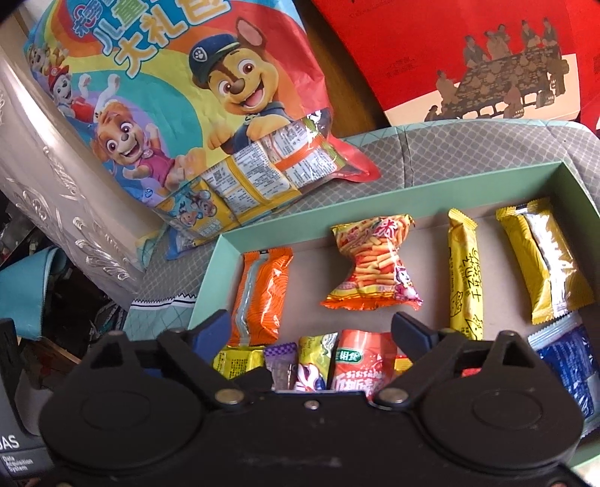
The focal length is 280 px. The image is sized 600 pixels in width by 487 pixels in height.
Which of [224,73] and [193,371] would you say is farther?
[224,73]

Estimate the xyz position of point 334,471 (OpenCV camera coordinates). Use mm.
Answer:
(4, 38, 36)

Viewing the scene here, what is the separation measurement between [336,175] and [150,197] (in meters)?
0.28

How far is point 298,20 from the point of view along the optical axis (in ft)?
0.80

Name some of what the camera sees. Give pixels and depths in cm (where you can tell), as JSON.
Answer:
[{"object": "striped orange bag", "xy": [375, 274], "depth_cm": 21.4}, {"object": "yellow-green packet", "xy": [313, 360], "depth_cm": 20.8}, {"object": "purple packet", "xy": [281, 360], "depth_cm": 23.2}, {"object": "mint-green box", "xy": [210, 270], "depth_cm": 29.4}, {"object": "cartoon-dog snack bag", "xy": [180, 94], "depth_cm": 29.5}, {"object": "blue packet", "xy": [570, 360]}]

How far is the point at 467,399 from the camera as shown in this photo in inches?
1.90

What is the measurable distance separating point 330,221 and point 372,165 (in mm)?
133

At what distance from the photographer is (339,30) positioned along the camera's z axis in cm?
25.5

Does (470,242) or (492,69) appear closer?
(470,242)

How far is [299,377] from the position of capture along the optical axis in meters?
0.20

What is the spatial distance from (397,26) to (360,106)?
14.0 centimetres

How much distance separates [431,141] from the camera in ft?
1.09

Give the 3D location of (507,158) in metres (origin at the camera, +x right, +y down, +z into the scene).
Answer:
(0.243, -0.109, 0.268)

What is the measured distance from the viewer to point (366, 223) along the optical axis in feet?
0.79

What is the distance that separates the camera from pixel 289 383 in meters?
0.21

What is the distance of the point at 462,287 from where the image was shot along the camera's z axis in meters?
0.19

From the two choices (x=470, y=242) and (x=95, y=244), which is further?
(x=95, y=244)

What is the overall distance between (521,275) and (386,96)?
27.6 centimetres
